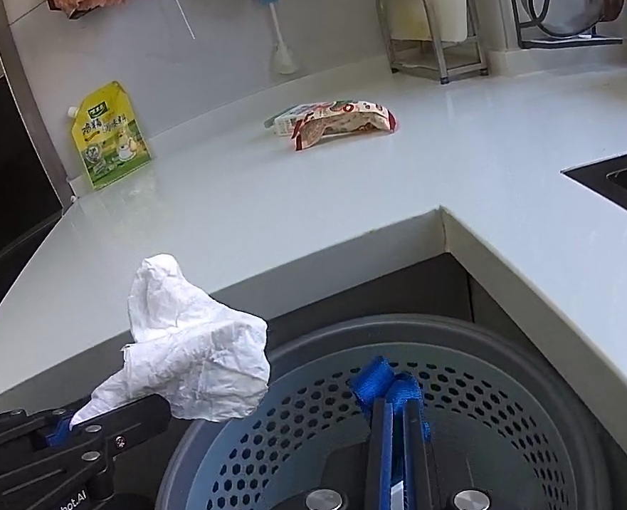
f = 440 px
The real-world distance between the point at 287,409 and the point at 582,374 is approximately 22.5 cm.
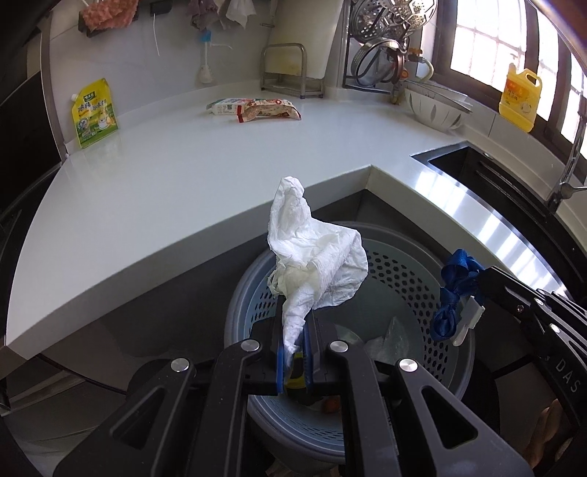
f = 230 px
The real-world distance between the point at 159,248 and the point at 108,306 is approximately 7.6 cm.
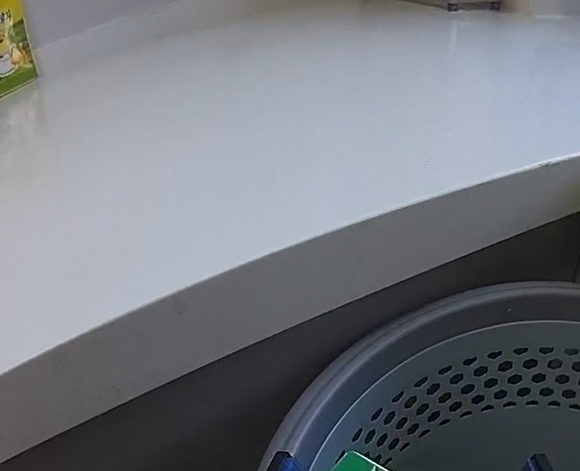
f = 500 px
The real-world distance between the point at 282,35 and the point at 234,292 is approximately 38.3 cm.
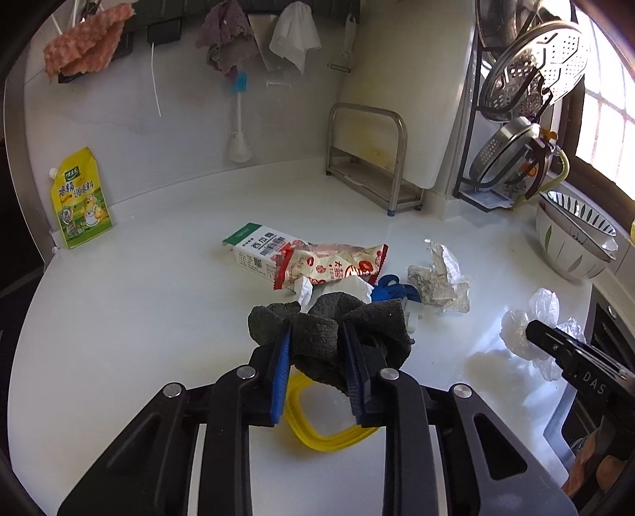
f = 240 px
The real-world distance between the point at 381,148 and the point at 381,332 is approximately 34.0 cm.
